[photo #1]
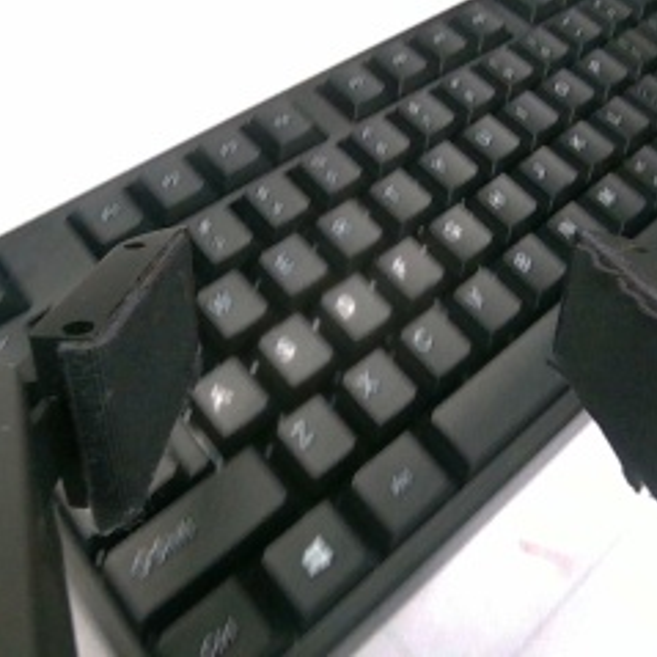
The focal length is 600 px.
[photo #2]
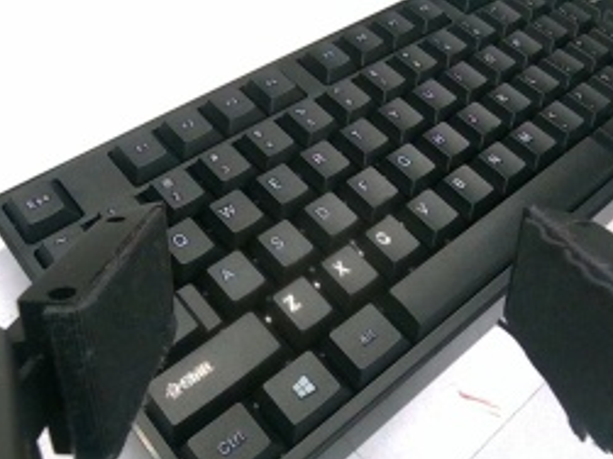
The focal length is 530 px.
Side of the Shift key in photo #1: left.
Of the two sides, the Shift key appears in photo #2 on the left.
